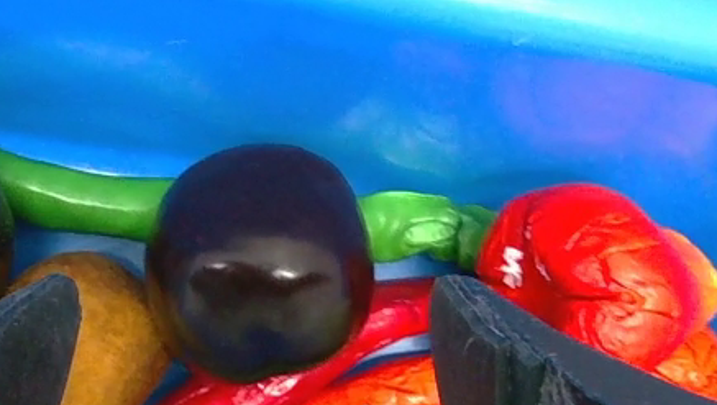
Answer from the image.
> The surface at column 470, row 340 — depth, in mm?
119 mm
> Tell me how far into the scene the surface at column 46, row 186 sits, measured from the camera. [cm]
20.5 cm
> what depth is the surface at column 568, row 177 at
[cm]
20.9 cm
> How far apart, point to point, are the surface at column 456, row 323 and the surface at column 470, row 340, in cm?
0.9 cm
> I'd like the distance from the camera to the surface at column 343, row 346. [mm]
185 mm
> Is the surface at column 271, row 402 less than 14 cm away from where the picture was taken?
no
